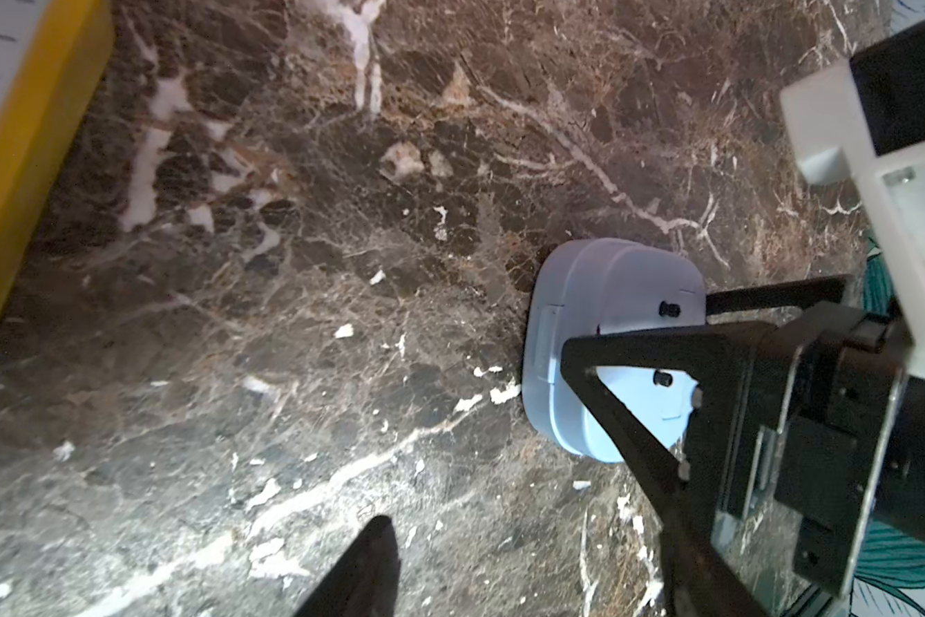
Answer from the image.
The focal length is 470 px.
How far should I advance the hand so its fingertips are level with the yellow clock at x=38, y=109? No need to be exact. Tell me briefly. Still 2 cm.
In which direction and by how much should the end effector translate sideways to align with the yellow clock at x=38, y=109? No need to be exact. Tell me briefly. Something like 8 cm to the left.
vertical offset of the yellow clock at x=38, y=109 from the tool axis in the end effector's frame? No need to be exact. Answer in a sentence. Go 8 cm up.
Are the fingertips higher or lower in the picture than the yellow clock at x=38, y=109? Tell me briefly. The fingertips are lower in the picture.
